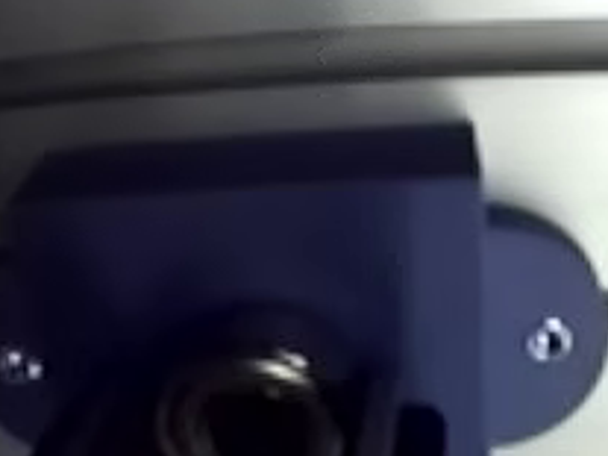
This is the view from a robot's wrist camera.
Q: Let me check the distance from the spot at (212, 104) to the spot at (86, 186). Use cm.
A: 2.7 centimeters
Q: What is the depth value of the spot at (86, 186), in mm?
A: 179 millimeters
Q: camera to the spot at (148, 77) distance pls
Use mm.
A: 194 millimeters
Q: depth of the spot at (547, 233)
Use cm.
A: 19.0 centimeters
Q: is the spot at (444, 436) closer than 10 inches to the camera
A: yes
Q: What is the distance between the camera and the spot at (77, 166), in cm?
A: 18.8 centimeters
